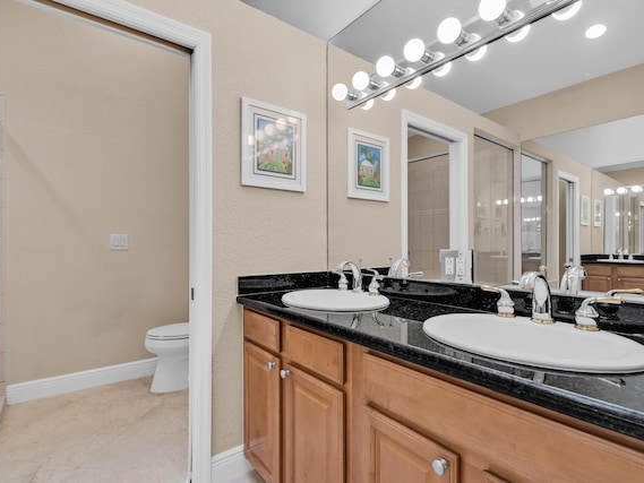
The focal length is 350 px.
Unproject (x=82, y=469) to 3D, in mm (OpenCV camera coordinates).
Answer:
(-1144, 1090, 1656)

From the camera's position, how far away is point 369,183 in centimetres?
189

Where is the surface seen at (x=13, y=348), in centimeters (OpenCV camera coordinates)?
(-204, 71, 229)

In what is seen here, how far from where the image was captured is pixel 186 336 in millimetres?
2471

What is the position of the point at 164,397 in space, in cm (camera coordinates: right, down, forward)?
(-110, 109, 243)

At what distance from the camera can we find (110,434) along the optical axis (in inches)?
76.7

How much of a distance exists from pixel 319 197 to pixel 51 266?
1.98 meters

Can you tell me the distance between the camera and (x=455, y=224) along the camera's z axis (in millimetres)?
1511

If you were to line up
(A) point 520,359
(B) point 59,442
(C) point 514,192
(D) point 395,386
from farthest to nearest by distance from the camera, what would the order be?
1. (B) point 59,442
2. (C) point 514,192
3. (D) point 395,386
4. (A) point 520,359

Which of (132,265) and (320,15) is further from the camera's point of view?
(132,265)

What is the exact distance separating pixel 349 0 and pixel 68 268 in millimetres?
2540

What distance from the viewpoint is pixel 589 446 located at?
559 millimetres

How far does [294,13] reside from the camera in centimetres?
204

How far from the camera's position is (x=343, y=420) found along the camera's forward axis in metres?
1.08

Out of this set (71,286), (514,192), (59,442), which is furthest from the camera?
(71,286)

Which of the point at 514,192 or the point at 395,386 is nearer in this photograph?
the point at 395,386

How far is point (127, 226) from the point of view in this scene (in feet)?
8.93

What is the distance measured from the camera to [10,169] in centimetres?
228

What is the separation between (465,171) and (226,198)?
1.06m

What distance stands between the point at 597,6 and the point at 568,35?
9cm

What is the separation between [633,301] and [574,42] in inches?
32.3

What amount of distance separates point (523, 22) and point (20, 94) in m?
2.92

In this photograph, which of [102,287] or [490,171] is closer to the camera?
[490,171]
